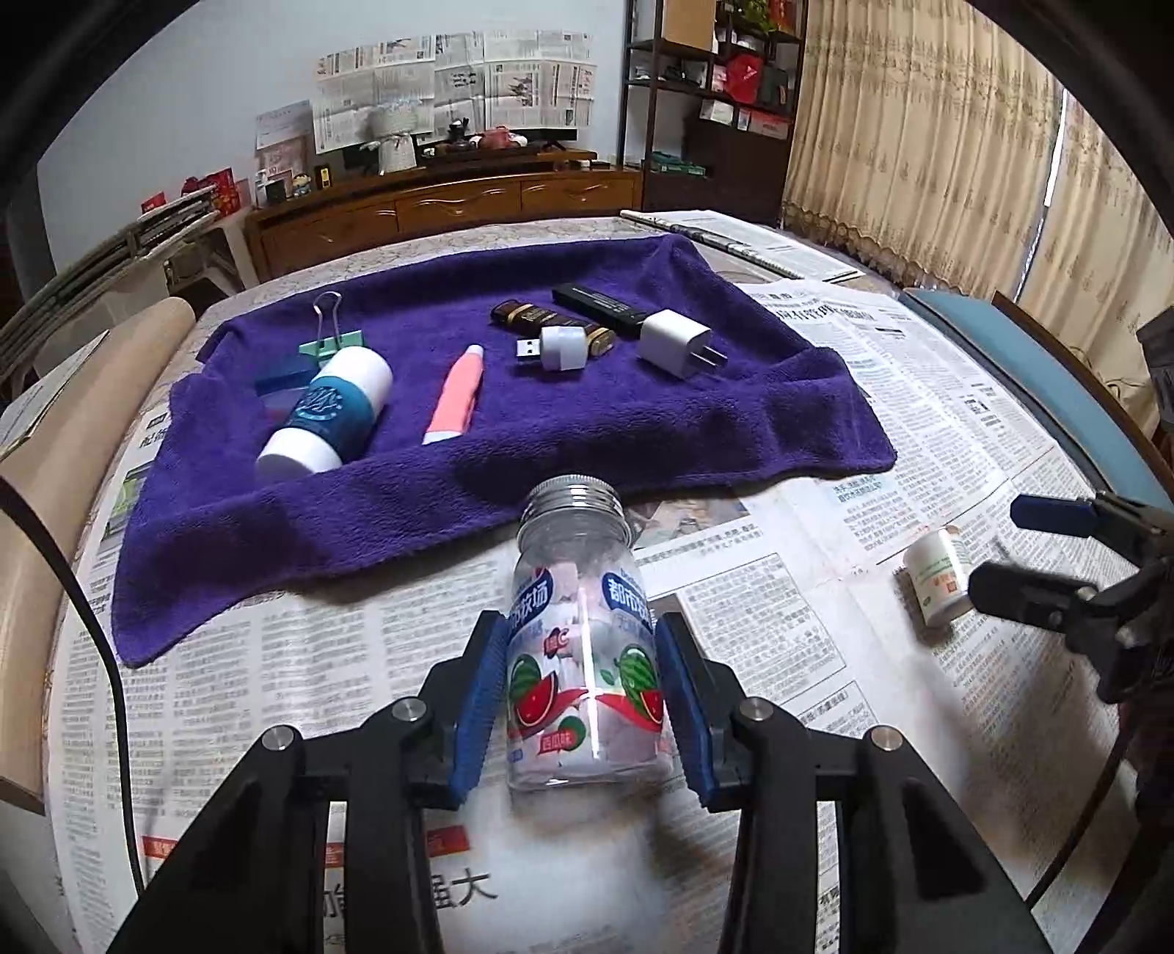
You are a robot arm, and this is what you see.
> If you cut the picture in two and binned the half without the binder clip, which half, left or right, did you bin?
right
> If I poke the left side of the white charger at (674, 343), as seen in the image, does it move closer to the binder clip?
no
